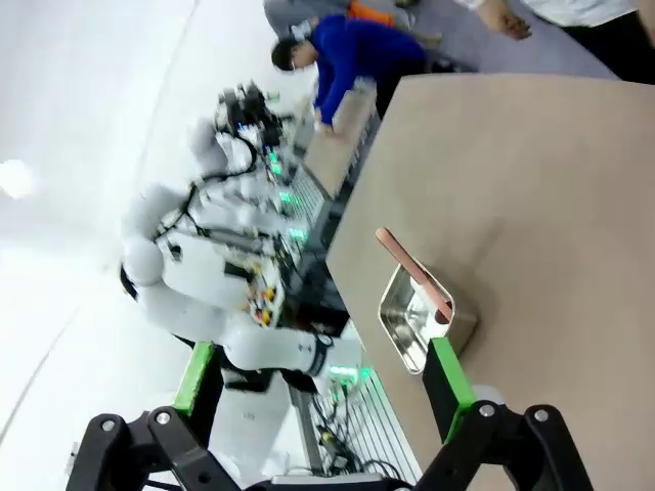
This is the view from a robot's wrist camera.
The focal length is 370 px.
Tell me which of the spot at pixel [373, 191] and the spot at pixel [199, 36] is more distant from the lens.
spot at pixel [199, 36]
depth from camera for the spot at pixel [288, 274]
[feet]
7
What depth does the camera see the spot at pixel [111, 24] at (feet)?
11
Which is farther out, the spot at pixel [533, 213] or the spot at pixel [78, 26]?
spot at pixel [78, 26]
